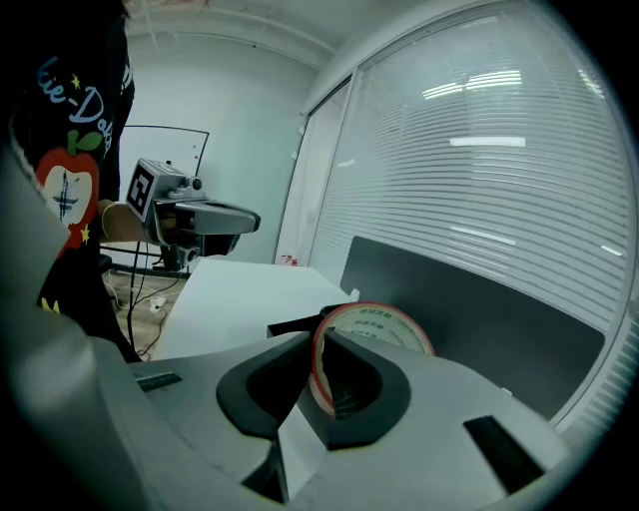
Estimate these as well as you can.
tape roll position in the image:
column 384, row 324
